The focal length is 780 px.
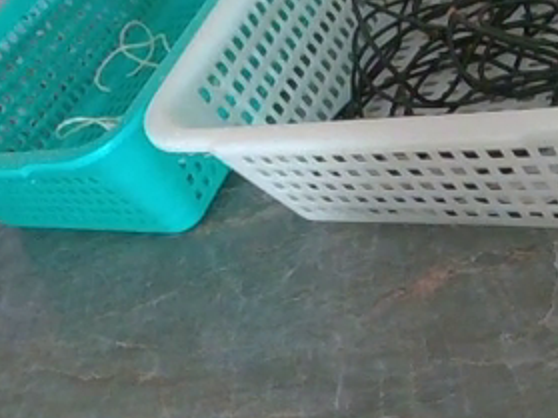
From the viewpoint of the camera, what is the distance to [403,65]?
49.0 centimetres

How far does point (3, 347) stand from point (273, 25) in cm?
26.3

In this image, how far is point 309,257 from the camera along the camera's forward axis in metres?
0.426

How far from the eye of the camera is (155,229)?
0.490 meters

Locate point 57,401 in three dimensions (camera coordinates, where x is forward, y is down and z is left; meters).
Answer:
(0.444, 0.107, 0.124)

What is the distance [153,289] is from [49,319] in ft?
0.256

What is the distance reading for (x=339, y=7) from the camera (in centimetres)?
49.7

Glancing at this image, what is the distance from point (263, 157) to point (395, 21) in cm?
21.0

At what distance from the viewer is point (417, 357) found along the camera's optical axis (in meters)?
0.351

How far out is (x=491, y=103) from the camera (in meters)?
0.427

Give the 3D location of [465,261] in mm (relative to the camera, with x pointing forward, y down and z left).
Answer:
(373, 25, -89)

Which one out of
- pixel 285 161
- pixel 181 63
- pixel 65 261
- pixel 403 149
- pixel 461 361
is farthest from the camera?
pixel 65 261

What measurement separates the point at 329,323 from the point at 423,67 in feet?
0.570

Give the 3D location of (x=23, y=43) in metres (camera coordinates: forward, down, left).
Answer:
(0.624, -0.132, 0.204)

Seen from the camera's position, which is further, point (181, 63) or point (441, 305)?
point (181, 63)

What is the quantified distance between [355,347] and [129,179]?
6.00 inches

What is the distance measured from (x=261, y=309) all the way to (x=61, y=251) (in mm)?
192

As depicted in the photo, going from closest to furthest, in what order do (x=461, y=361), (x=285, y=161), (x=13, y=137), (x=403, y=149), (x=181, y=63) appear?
1. (x=403, y=149)
2. (x=461, y=361)
3. (x=285, y=161)
4. (x=181, y=63)
5. (x=13, y=137)

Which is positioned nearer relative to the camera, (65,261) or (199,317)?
(199,317)

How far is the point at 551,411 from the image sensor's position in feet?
1.002

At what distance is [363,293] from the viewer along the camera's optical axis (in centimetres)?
39.1

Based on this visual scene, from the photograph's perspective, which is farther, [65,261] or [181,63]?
[65,261]

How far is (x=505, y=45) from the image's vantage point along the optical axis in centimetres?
44.5
